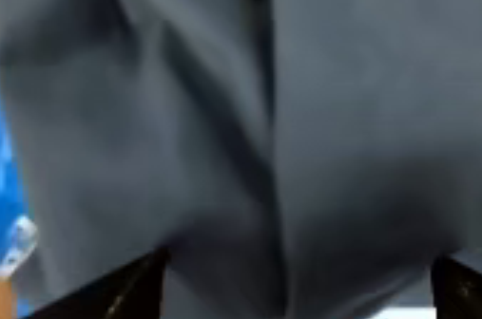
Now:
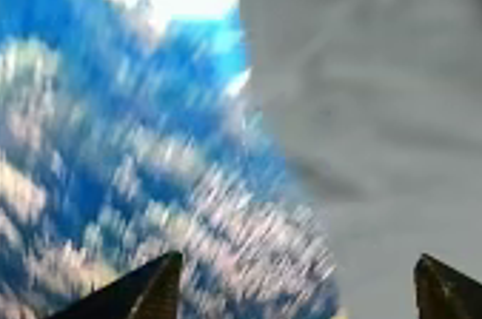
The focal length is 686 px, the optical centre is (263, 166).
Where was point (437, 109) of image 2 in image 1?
out of view
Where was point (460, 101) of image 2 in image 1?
out of view
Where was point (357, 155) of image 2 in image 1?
out of view
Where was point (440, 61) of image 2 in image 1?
out of view
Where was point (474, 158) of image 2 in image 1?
out of view
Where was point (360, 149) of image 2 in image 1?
out of view
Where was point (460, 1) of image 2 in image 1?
out of view
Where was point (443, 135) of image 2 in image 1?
out of view
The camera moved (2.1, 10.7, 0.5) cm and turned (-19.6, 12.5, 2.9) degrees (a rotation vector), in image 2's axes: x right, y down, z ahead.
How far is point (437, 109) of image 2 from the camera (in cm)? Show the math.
Match in image 1: out of view, so can't triangulate
Depth ≈ 29.4 cm
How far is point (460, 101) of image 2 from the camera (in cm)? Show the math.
Match in image 1: out of view, so can't triangulate
Depth ≈ 29.3 cm
